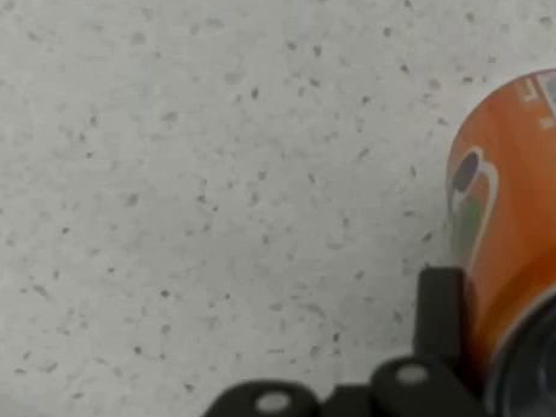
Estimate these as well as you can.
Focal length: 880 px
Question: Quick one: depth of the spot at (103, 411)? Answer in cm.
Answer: I'd say 26.1 centimeters.

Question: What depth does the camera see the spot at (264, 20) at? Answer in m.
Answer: 0.213 meters, roughly.

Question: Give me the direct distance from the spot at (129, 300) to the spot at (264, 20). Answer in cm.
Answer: Close to 8.4 centimeters.

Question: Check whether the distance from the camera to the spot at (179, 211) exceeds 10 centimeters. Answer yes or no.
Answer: Yes

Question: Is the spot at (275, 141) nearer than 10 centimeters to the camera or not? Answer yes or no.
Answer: No

